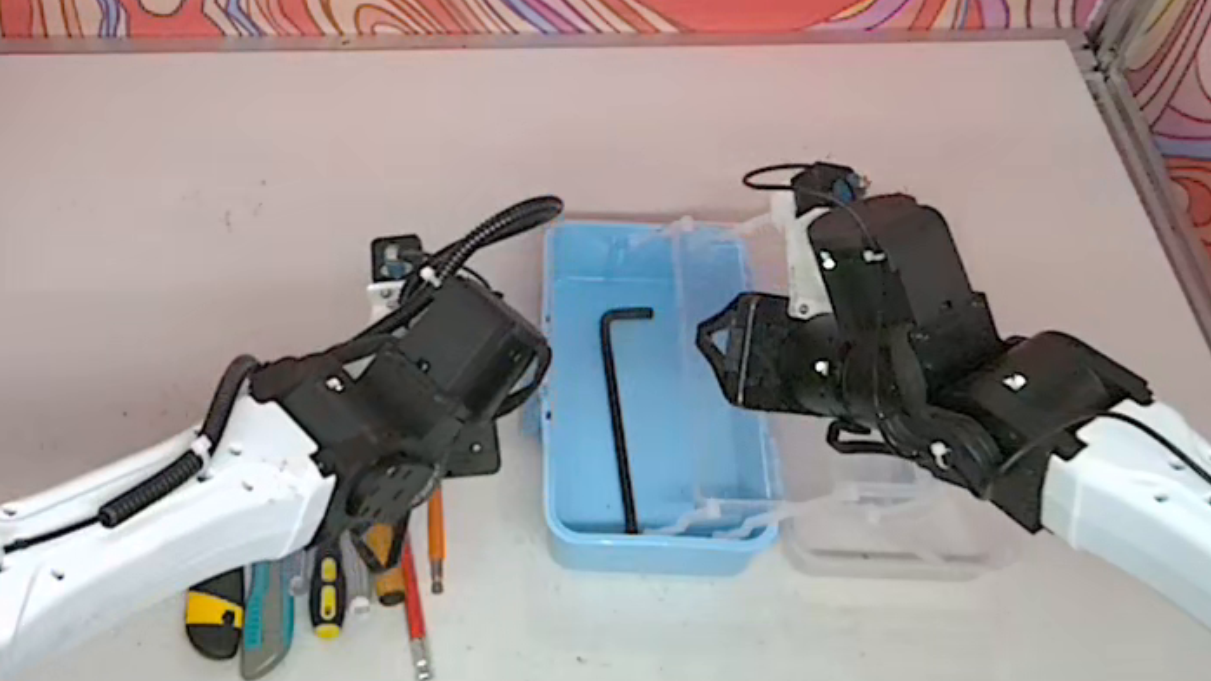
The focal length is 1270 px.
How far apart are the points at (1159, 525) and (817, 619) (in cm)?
40.5
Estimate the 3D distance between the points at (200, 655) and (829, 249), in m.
0.50
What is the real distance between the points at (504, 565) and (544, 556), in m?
0.03
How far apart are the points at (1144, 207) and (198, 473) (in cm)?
93.6
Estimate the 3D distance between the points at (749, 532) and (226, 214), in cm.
51.3
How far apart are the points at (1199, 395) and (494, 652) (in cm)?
60.9
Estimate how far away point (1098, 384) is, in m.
0.57
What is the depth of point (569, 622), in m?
0.88
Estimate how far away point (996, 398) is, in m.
0.58
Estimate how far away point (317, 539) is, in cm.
58.7
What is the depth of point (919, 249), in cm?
61.7
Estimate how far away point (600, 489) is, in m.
0.94
